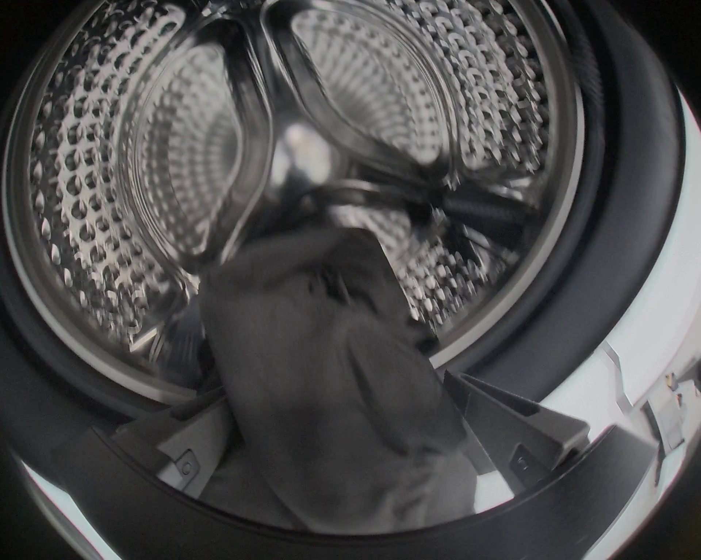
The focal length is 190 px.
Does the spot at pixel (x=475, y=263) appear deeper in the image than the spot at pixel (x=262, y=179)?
Yes

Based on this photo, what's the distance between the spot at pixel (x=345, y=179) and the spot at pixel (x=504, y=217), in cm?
19.4cm

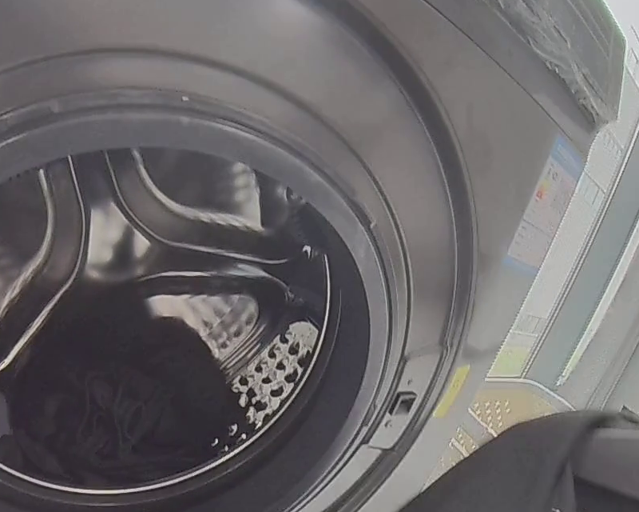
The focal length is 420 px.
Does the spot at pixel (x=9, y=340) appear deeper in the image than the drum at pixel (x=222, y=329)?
No

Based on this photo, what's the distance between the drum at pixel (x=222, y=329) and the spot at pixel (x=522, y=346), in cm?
168.9cm

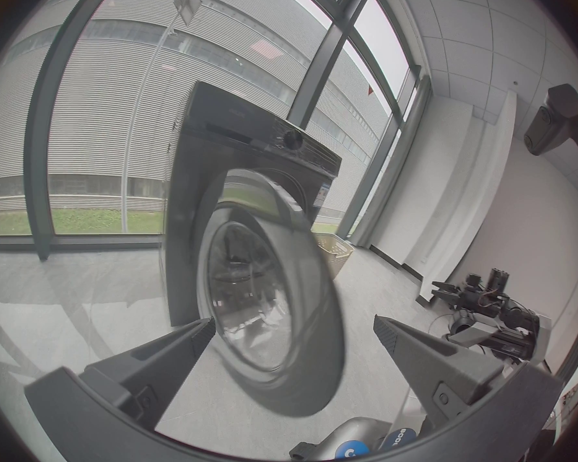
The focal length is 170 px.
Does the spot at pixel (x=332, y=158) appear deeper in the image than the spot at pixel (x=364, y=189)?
No

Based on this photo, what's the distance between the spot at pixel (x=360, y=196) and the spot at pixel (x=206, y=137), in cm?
225.0cm

